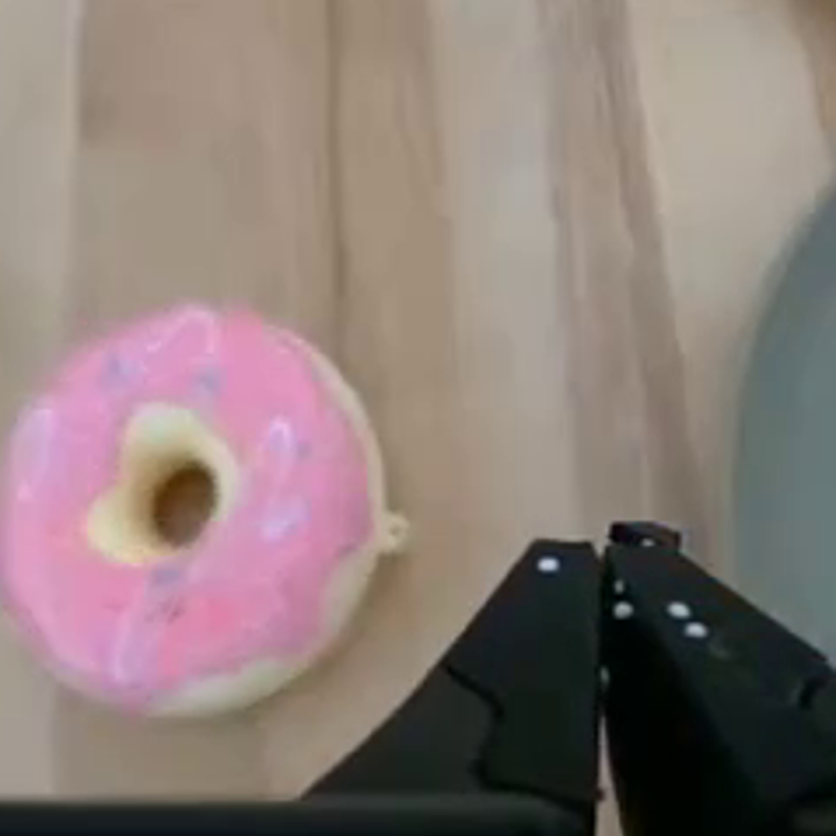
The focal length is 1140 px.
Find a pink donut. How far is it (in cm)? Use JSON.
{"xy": [180, 617], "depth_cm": 20.8}
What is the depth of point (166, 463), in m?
0.226
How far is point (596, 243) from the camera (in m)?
0.247
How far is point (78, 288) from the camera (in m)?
0.271
